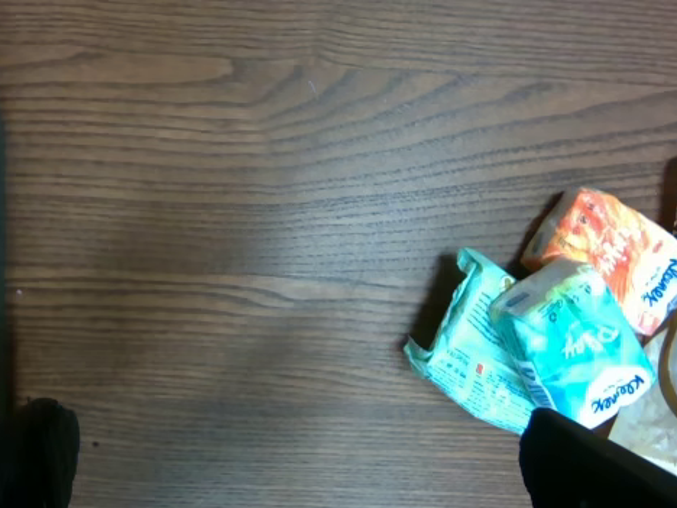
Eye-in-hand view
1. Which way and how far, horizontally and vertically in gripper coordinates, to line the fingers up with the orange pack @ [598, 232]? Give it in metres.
Move the gripper 0.163 metres to the right and 0.024 metres down.
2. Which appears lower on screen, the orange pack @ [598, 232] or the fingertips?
The fingertips are lower in the image.
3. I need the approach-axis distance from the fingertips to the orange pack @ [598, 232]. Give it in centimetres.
That'd be 16.2 centimetres.
